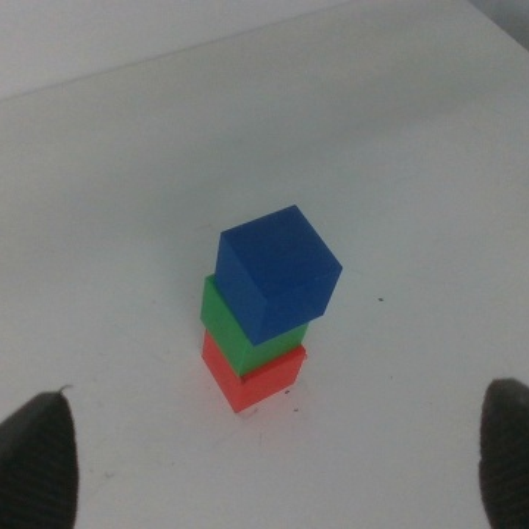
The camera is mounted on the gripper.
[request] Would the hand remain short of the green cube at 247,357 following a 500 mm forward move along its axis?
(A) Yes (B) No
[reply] (B) No
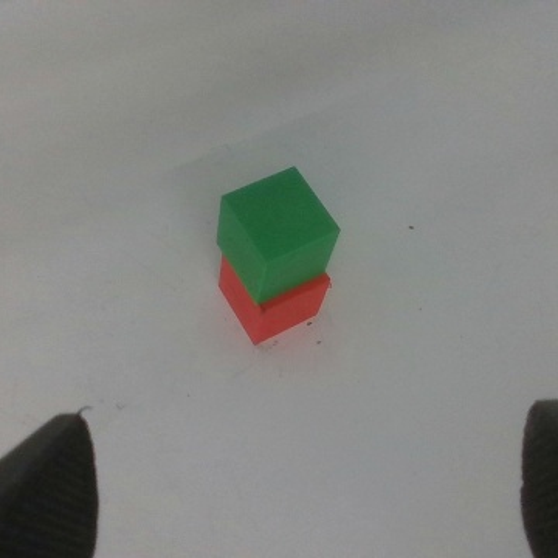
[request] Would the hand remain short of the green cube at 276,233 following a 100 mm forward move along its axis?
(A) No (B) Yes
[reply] (B) Yes
